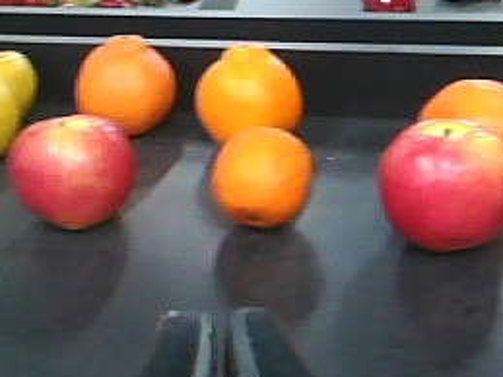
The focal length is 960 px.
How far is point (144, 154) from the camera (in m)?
0.904
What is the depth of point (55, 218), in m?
0.746
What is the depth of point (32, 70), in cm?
99.9
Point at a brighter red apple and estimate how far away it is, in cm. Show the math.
Pixel: (72, 162)
Opposite edges: (8, 171), (134, 171)
Apparent size = 134 - 8 = 126 px
Physical size ≈ 9.8 cm
Distance from the camera = focal length * physical size / apparent size = 960 * 9.8 / 126 = 74.7 cm
